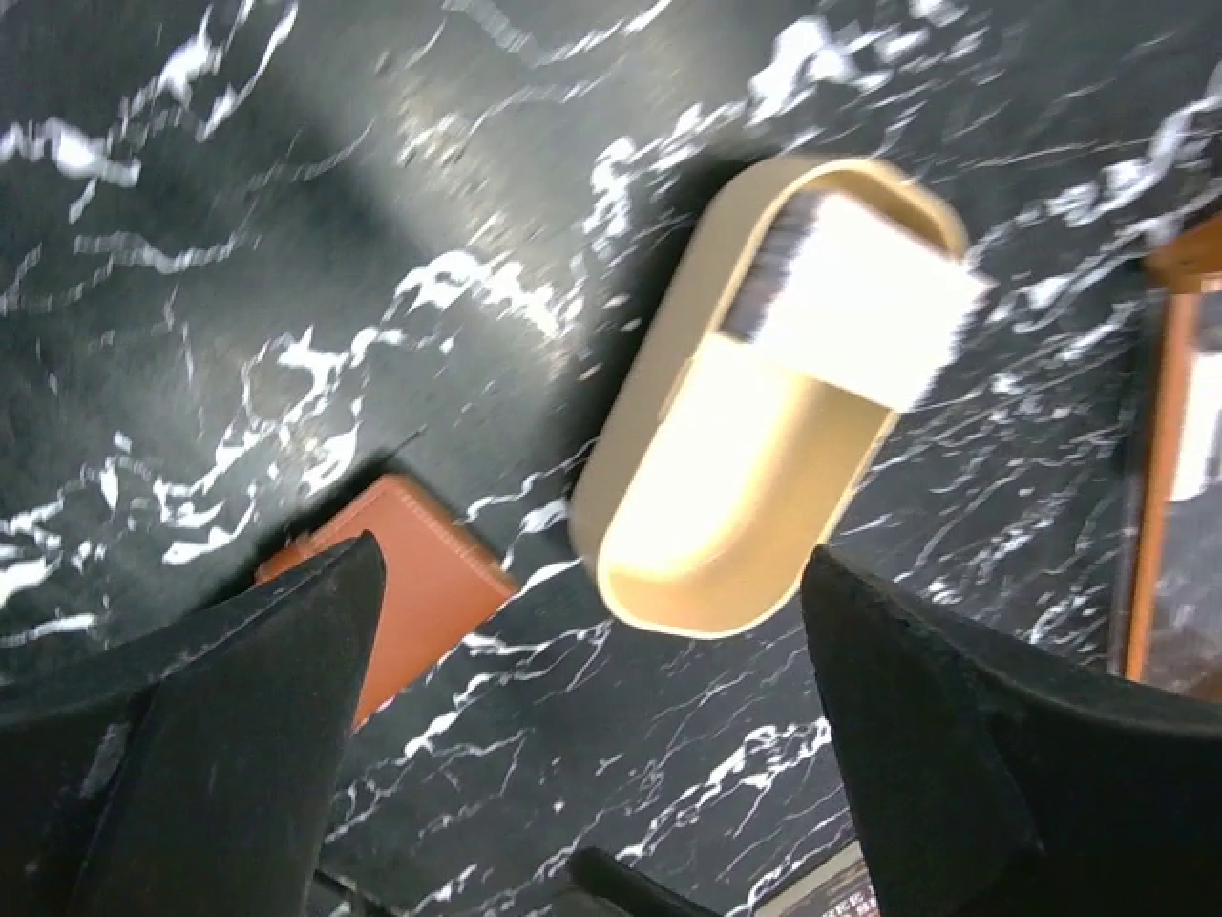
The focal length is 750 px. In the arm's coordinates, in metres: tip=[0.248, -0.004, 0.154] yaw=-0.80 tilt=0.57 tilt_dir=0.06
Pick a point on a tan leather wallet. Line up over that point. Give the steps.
Tan leather wallet: pixel (447, 583)
Where the gripper would land: (441, 357)
Gap right in the picture ≈ -0.008 m
Gap up in the picture ≈ -0.086 m
Picture right, in the arm's axes = (cos(yaw), sin(yaw)) = (cos(-0.80), sin(-0.80)) = (0.697, -0.717)
Picture up, in the arm's axes = (-sin(yaw), cos(yaw)) = (0.717, 0.697)
Move = gap right · picture right + gap up · picture up = -0.008 · (0.697, -0.717) + (-0.086) · (0.717, 0.697) = (-0.067, -0.054) m
Target = tip + move = (0.248, -0.004) + (-0.067, -0.054) = (0.181, -0.058) m
Length of the move = √((-0.067)² + (-0.054)²) = 0.086 m
Lined up before the move (within 0.02 m)? 0.086 ≥ 0.02, so no
